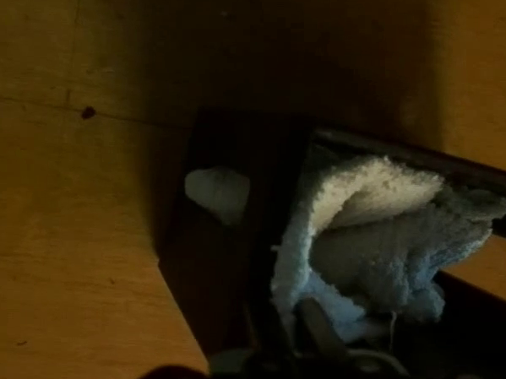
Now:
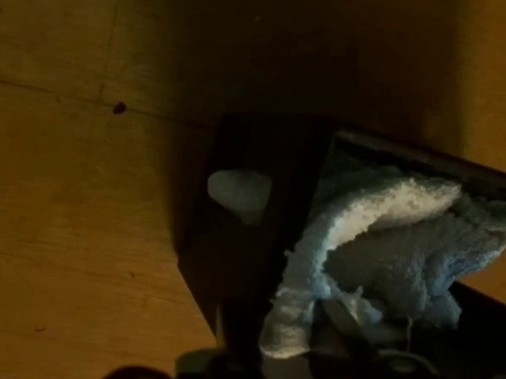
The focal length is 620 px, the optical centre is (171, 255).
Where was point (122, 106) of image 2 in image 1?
[90, 111]
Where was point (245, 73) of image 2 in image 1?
[215, 70]
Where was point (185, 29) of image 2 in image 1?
[151, 28]
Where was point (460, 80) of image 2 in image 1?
[435, 65]
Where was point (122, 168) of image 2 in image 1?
[94, 174]
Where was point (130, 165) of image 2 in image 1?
[103, 170]
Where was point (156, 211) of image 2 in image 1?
[133, 216]
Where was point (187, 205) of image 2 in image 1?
[164, 208]
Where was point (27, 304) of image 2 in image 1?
[6, 318]
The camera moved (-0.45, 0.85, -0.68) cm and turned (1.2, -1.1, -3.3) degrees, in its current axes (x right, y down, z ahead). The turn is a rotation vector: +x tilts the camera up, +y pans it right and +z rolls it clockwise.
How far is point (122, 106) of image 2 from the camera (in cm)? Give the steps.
Same point in image 1: (90, 111)
Lens distortion: small
Without the rotation = (90, 111) rotated by (-1.2, 1.1, 3.3) degrees = (110, 121)
Disparity in y = 121 - 106 = 15 px
Pixels from centre = 121 - 255 = -134 px
Depth = (focal length × move down - pixels from centre × move ahead) / disparity = (620 × 0.85 - (-134) × (-0.68)) / 15 = (527 - 91.12) / 15 = 435.88 / 15 = 29.1 cm
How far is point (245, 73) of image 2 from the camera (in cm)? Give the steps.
Same point in image 1: (215, 70)
Lens distortion: small
Without the rotation = (215, 70) rotated by (-1.2, 1.1, 3.3) degrees = (237, 87)
Disparity in y = 87 - 73 = 14 px
Pixels from centre = 87 - 255 = -168 px
Depth = (focal length × move down - pixels from centre × move ahead) / disparity = (620 × 0.85 - (-168) × (-0.68)) / 14 = (527 - 114.24) / 14 = 412.76 / 14 = 29.5 cm
